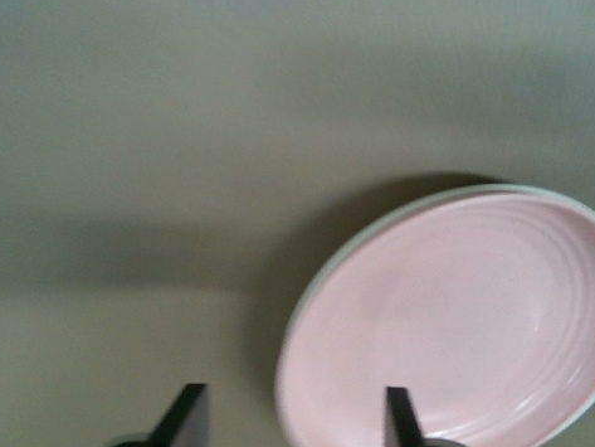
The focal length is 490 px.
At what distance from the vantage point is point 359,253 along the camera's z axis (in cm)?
22.2

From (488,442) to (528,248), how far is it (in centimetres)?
13.3

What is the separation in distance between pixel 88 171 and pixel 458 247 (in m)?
0.180

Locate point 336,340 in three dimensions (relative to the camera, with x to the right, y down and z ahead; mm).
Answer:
(20, 61, 251)

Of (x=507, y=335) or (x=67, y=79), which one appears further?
(x=507, y=335)

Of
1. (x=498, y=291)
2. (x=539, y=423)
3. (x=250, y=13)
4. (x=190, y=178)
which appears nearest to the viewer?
(x=250, y=13)

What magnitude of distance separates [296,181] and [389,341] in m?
0.100

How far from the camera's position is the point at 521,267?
9.80 inches

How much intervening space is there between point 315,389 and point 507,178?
14.9 cm

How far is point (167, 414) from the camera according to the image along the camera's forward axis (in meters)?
0.136

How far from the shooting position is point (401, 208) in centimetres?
22.5

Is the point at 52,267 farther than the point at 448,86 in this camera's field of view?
Yes

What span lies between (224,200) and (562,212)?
162 mm

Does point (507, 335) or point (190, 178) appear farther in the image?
point (507, 335)

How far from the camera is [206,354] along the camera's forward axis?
10.86 inches

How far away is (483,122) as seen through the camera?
0.230m

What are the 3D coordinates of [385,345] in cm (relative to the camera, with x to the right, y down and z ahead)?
(4.8, 6.6, 25.9)

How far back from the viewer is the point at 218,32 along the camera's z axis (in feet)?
0.682

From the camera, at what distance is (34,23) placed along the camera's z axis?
0.203 m

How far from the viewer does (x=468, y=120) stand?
229 millimetres

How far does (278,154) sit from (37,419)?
0.213 meters

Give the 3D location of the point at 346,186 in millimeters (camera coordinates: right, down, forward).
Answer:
(24, -18, 240)

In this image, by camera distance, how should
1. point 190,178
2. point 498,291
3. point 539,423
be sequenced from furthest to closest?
1. point 539,423
2. point 498,291
3. point 190,178
